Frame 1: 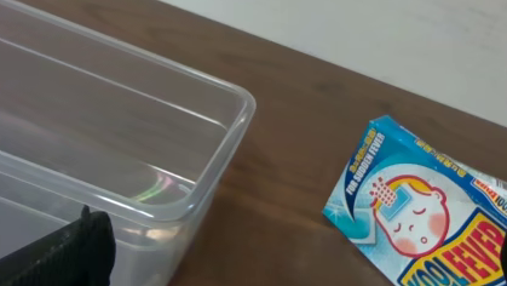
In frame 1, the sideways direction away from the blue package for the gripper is left.
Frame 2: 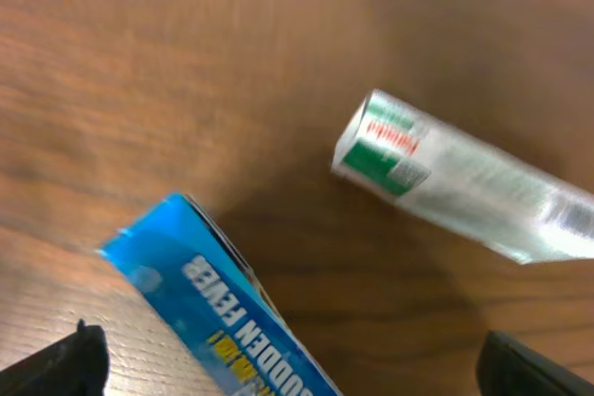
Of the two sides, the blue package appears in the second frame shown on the left.
